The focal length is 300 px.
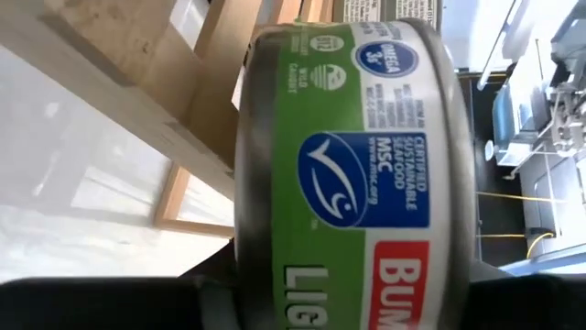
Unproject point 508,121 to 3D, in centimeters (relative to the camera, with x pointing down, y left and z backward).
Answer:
(-41.7, -191.0, -263.3)

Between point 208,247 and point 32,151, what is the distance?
0.772 ft

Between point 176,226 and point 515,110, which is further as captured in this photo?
point 515,110

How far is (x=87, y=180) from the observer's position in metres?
0.228

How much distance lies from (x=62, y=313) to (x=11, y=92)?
0.215 metres

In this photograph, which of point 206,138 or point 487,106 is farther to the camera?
point 487,106

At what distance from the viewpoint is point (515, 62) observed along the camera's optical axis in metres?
2.620

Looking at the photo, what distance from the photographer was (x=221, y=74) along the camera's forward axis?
0.250 feet

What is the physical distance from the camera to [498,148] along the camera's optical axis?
2758mm

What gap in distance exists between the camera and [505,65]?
2674 millimetres

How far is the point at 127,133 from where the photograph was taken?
0.262 metres

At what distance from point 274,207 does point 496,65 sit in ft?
11.071

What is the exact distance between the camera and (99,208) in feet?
0.779

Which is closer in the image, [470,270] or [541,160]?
[470,270]

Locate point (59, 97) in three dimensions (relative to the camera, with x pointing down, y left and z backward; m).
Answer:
(-0.049, 0.166, -0.206)

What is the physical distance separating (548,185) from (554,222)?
308 mm

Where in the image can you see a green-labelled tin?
(352, 174)

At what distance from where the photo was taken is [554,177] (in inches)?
96.21
